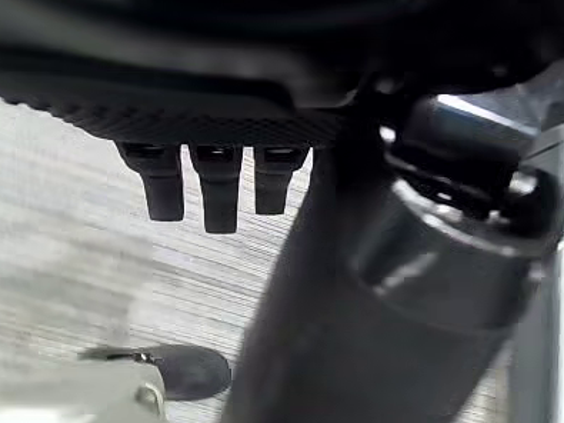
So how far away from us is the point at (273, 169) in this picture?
12.7 centimeters or so.
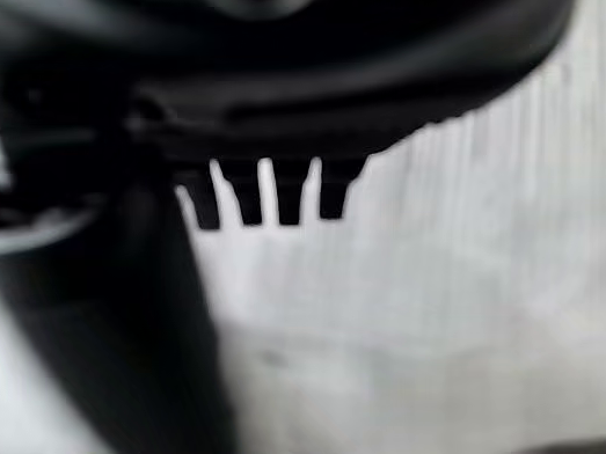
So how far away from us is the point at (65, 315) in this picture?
7.1 centimeters or so.
